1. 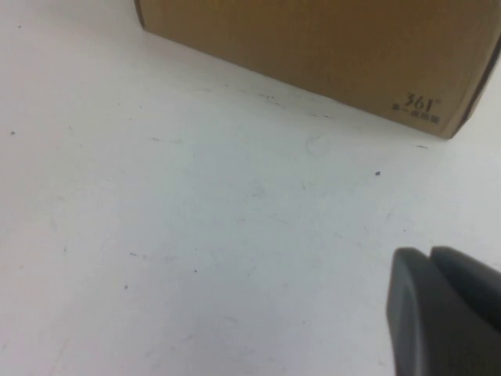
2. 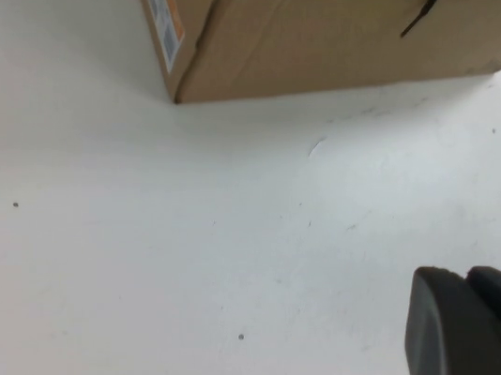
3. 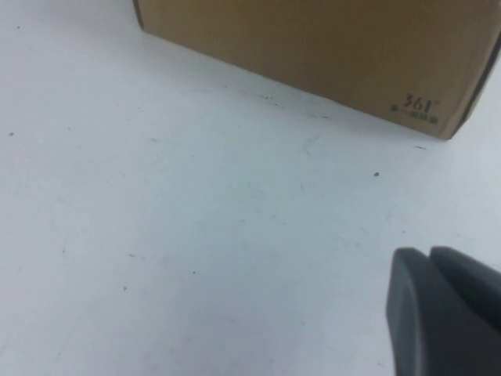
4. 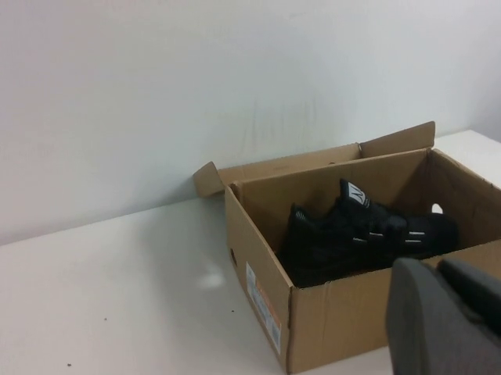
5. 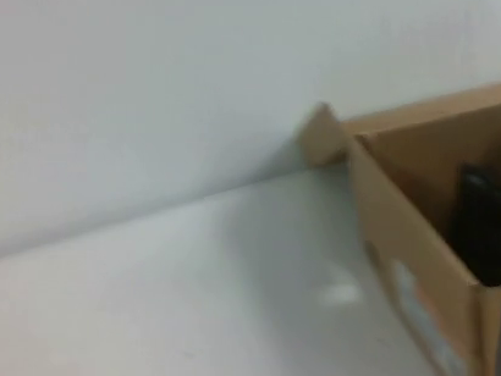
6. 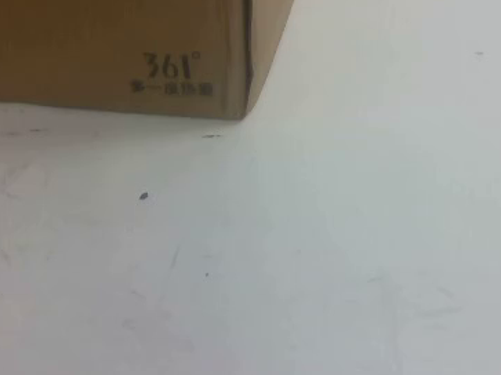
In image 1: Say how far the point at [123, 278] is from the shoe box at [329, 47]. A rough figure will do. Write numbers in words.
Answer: Two hundred thirty-five millimetres
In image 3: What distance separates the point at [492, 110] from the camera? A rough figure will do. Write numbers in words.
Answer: Four hundred six millimetres
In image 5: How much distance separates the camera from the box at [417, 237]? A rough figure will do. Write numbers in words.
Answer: Four hundred ninety-eight millimetres
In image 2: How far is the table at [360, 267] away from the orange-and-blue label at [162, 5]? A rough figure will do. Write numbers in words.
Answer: Two hundred thirty millimetres
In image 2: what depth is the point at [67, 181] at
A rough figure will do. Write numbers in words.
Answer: Three hundred sixty-seven millimetres
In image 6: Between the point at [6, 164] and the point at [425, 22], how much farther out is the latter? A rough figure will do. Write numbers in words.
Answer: Eighty-two millimetres
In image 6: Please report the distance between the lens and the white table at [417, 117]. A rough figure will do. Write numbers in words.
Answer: Three hundred eighty-two millimetres
